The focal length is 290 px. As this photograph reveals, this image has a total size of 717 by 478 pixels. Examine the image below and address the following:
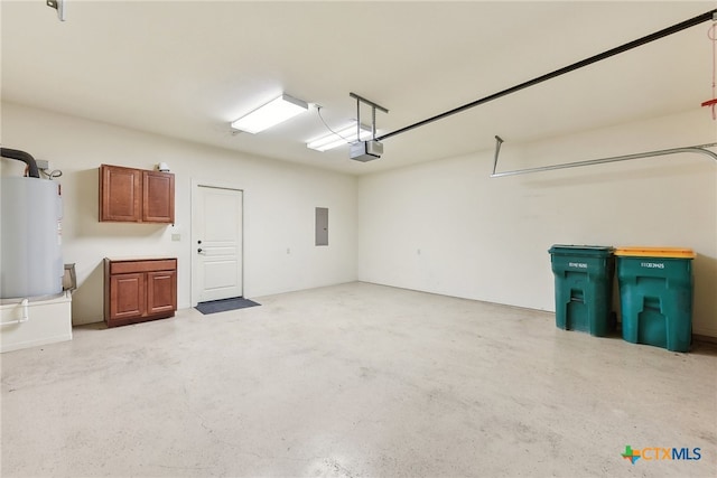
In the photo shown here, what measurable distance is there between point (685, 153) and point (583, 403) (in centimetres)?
353

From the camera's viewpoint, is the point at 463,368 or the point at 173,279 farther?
the point at 173,279

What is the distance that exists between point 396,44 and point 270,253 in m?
4.70

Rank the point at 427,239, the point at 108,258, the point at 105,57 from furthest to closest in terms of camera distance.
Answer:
the point at 427,239
the point at 108,258
the point at 105,57

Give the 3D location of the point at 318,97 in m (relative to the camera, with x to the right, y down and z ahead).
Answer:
(-0.44, -1.58, 3.29)

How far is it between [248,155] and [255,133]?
138cm

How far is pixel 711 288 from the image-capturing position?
11.3ft

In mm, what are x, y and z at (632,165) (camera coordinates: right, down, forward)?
(3671, -991, 3945)

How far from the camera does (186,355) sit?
3.04 m

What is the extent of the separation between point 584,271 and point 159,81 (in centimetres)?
533

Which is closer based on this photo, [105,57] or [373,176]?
[105,57]

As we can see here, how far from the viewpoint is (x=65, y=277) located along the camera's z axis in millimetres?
3840

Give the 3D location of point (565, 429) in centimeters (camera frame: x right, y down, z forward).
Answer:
(134, 123, 191)

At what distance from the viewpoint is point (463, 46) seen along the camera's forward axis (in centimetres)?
240

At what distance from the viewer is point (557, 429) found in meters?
1.91

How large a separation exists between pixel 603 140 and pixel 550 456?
4.32 m

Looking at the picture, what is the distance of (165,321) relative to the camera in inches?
165

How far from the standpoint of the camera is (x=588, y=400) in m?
2.24

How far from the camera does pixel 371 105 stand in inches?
136

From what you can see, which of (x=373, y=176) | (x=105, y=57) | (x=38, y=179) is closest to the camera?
(x=105, y=57)

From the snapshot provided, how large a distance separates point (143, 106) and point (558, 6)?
429 centimetres

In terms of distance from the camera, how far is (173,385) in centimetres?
243

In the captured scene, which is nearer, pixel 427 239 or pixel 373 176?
pixel 427 239
